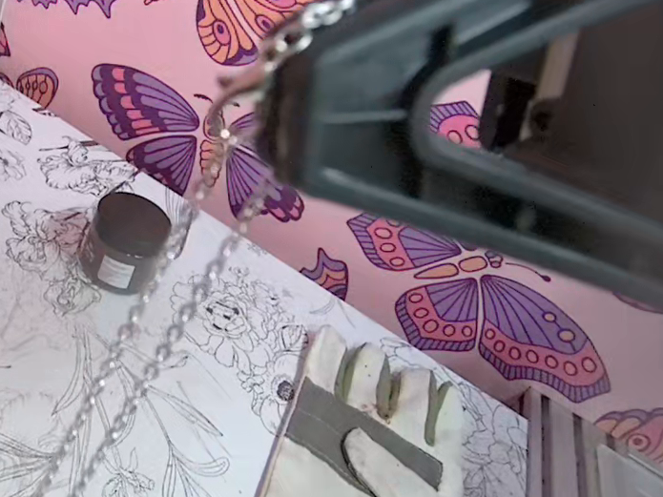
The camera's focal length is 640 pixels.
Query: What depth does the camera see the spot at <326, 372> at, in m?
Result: The depth is 0.622 m.
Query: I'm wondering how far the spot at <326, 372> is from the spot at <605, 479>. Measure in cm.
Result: My estimate is 26.7 cm.
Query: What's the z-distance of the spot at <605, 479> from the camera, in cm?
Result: It's 72.3 cm away.
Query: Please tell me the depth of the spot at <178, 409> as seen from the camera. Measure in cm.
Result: That's 50.4 cm.
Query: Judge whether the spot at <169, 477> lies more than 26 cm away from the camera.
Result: Yes
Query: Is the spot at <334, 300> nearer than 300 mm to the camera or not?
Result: No
